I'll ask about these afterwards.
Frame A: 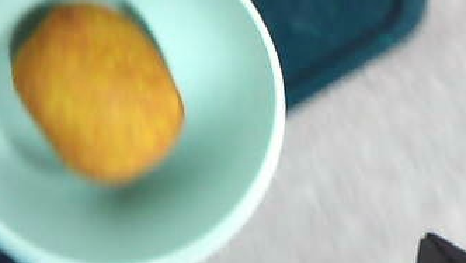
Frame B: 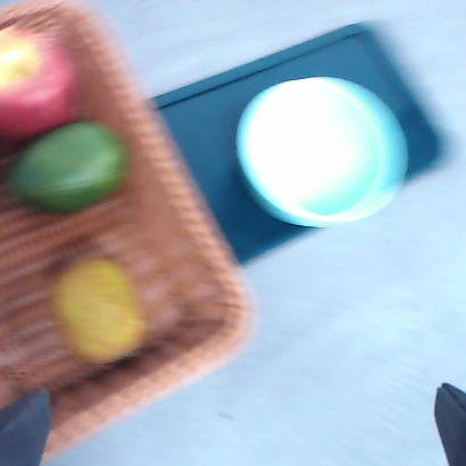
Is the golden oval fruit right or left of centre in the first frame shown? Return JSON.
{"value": "left"}
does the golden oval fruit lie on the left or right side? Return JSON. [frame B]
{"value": "left"}
